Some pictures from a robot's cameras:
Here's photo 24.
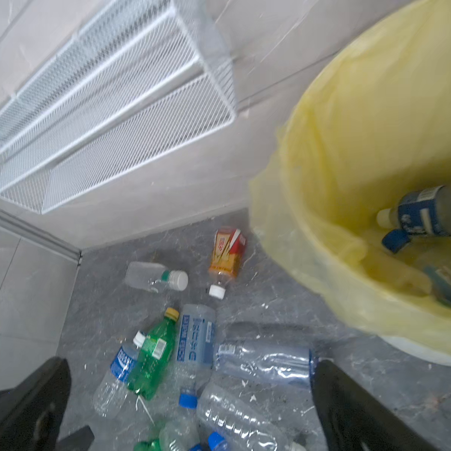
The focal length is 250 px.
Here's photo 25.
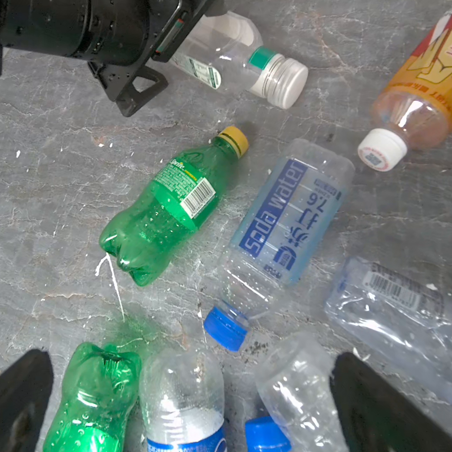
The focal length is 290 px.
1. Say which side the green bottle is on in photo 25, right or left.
left
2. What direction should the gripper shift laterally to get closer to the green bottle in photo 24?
left
